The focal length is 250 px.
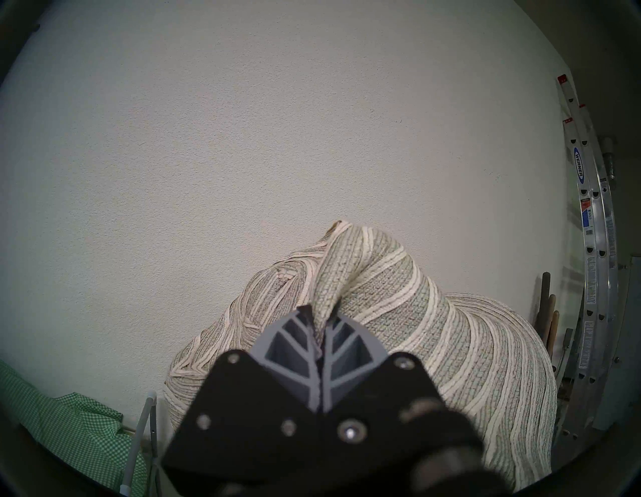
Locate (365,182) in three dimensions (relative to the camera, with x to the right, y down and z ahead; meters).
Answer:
(0.123, -0.154, 0.607)

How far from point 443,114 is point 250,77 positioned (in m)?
0.57

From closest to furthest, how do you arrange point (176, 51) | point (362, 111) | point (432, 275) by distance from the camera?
point (176, 51) → point (362, 111) → point (432, 275)

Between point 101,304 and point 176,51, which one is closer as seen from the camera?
point 101,304

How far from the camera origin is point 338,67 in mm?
578

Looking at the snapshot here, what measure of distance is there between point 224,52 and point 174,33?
0.13 m

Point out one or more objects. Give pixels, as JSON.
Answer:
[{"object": "ladder", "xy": [597, 242]}]

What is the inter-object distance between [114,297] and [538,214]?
4.746ft

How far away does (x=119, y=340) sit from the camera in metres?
0.42

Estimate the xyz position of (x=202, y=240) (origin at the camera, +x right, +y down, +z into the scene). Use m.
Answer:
(-0.231, -0.007, 0.482)

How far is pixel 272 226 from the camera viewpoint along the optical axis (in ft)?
1.74

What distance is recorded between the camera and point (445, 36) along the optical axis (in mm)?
714

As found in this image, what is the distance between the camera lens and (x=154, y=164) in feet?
1.46

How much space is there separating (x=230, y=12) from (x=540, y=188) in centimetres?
130.4

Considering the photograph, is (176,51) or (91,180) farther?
(176,51)

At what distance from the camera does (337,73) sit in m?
0.58

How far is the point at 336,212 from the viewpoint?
0.58 m

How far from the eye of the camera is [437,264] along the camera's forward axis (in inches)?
27.23
